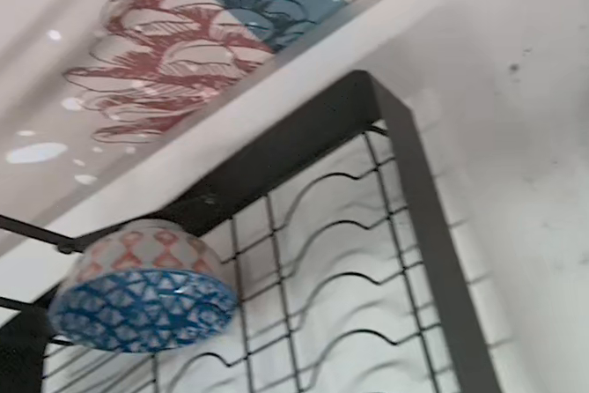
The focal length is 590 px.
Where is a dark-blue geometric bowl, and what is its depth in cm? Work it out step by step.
Pixel: (143, 311)
Edge pixels: (58, 335), (218, 257)
Apparent size = √((218 - 58)² + (335 - 257)²) = 178 px
Real size ≈ 11.4 cm
Distance from the camera = focal length × real size / apparent size = 590 × 11.4 / 178 = 37.8 cm
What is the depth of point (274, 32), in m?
0.54
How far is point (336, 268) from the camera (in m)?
0.38
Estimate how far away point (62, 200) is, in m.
0.69
